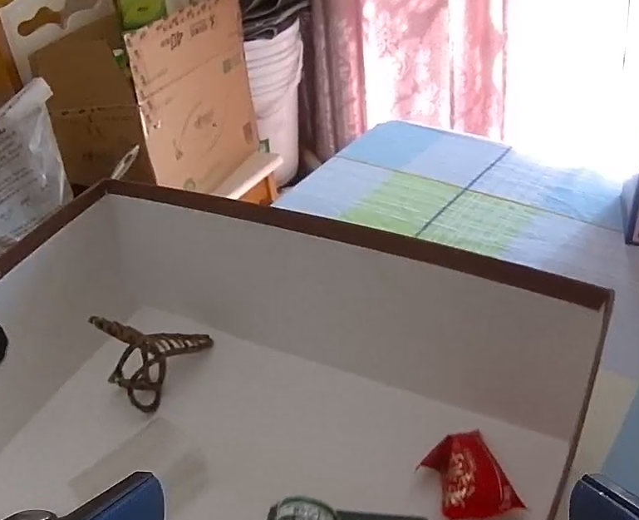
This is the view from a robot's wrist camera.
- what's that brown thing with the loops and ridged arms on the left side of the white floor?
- it looks like a brown claw-style hair clip.
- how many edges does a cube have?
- twelve edges
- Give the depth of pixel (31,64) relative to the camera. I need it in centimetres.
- 108 cm
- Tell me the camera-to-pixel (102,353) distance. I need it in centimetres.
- 44 cm
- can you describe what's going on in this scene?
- a white box with brown edges holds a few things, including a brown looped clip and a crumpled red packet. behind it there's a bed or table with a blue and green checked cover, a cardboard box, a white bucket and pink curtains by a bright window.
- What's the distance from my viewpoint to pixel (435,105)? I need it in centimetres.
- 158 cm
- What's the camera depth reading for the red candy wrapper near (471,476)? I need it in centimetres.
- 29 cm
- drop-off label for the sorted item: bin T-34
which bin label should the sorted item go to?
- bin T-34
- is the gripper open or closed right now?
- it's open
